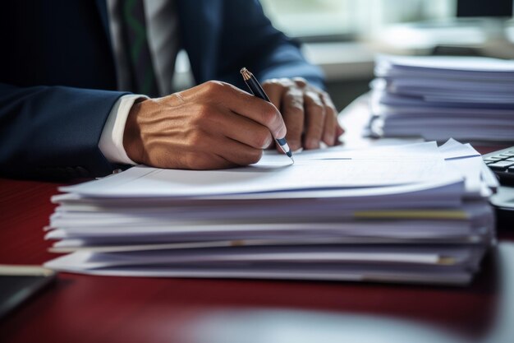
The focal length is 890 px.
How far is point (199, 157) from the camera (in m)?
0.670
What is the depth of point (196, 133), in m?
0.677
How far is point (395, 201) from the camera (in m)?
0.544
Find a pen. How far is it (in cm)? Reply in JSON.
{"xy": [263, 97], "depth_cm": 68.9}
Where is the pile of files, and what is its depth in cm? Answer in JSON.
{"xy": [288, 219], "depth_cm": 55.8}
